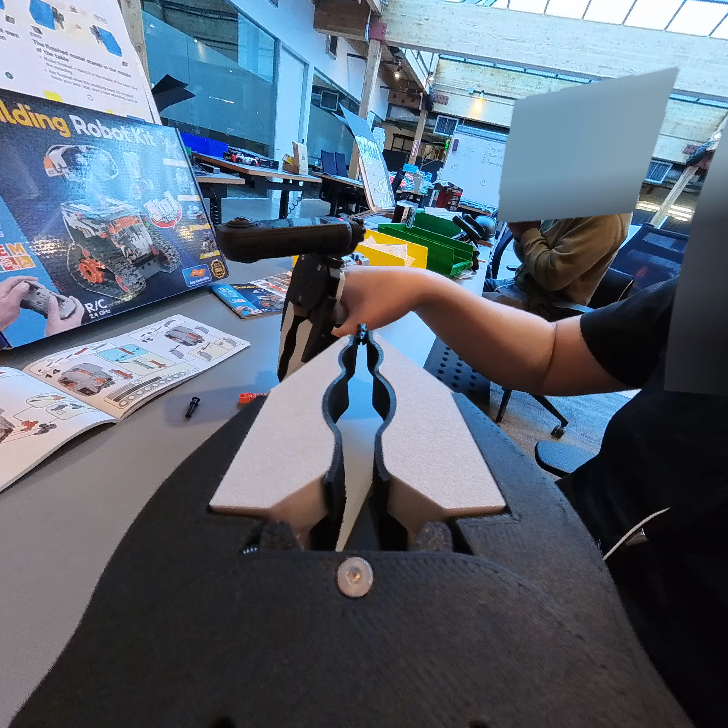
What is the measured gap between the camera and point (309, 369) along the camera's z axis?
10.7 centimetres

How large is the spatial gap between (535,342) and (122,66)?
70.3 cm

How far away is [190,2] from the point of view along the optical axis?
12.682 ft

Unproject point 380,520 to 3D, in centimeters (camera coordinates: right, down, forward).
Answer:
(1.3, 12.2, 23.7)

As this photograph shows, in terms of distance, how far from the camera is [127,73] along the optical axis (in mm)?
457

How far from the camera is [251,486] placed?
0.069 meters

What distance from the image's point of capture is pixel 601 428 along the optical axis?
5.714ft

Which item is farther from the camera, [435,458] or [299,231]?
[299,231]

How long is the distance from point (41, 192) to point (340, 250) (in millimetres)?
319

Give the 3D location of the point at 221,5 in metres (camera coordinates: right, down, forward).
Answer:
(-1.925, -4.834, 4.119)

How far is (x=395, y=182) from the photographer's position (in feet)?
14.333

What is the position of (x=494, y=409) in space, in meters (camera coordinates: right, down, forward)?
(0.719, 0.252, 1.687)

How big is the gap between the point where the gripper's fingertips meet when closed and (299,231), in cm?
15.1

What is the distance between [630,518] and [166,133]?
698 millimetres

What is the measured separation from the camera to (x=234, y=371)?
0.373m

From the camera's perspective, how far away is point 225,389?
34.3 cm

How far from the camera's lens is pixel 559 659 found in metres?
0.042

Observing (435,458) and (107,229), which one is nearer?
(435,458)

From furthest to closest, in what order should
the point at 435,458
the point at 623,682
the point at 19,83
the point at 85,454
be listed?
the point at 19,83, the point at 85,454, the point at 435,458, the point at 623,682

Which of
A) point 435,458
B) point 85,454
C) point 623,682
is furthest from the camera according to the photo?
point 85,454

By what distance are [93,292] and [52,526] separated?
0.268 metres

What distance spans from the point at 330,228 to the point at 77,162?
319 millimetres

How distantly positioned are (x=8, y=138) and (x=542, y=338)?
58.9 cm

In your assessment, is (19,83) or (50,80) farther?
(50,80)

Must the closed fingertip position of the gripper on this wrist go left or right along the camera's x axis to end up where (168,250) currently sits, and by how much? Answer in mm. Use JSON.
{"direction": "left", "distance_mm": 282}

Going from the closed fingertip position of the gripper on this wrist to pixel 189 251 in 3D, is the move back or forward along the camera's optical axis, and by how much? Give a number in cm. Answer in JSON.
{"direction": "forward", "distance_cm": 32.0}

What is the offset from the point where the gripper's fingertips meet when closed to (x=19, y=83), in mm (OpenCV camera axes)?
(-399, -311, 202)
